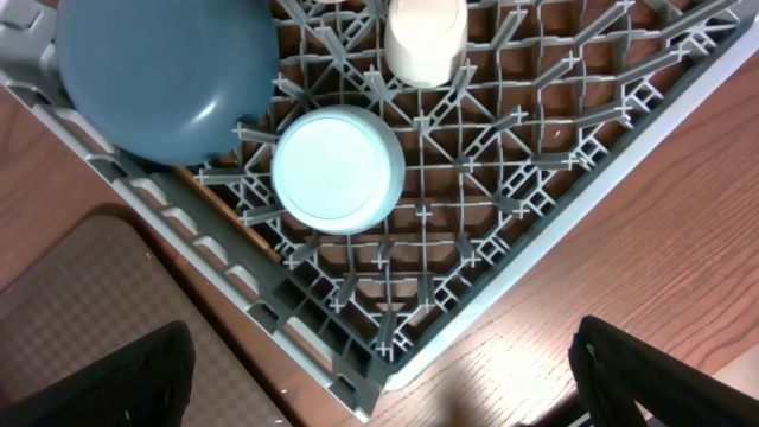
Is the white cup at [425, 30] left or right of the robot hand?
For the white cup at [425, 30], it's right.
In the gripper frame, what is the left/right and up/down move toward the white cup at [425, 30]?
The gripper should go 3.4 cm right and 7.6 cm up.
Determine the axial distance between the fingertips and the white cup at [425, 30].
23.9 cm forward.
